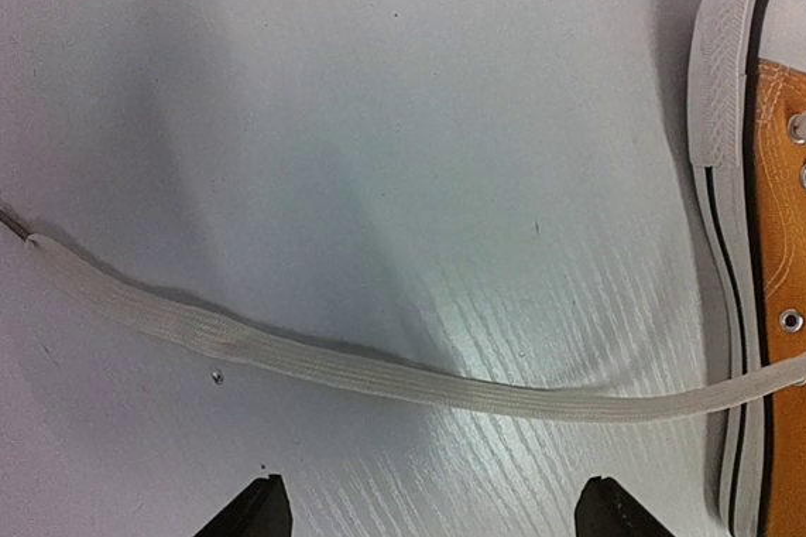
Robot, is the shoe at pixel x=779, y=140 under 30 centimetres from your finger tips? (yes/no)
Answer: Yes.
